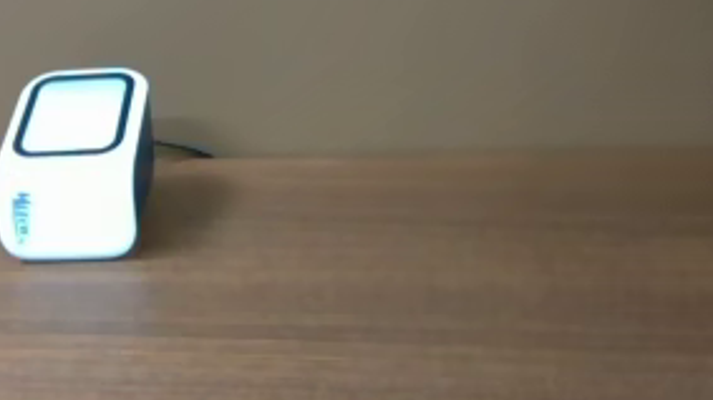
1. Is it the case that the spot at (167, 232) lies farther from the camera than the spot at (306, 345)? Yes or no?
yes
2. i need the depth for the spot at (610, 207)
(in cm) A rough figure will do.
55 centimeters
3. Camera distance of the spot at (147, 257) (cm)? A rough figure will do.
50 centimeters
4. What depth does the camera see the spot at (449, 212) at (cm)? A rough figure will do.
54 centimeters
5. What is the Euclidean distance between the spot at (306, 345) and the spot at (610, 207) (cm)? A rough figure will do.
24 centimeters
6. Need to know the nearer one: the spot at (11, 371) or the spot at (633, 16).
the spot at (11, 371)
